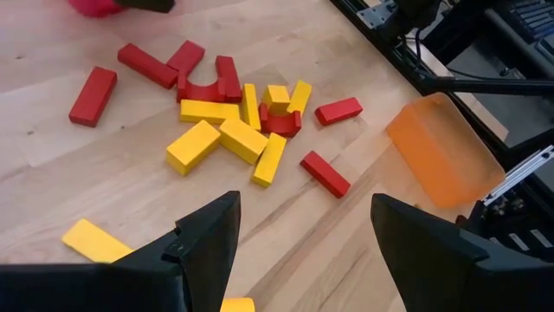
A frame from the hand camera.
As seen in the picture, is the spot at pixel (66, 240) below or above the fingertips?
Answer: below
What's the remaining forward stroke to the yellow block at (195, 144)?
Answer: approximately 21.3cm
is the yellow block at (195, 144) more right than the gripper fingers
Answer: no
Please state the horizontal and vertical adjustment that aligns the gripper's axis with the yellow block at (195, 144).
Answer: left: 10.8cm, then down: 3.9cm
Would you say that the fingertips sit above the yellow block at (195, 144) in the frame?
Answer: no
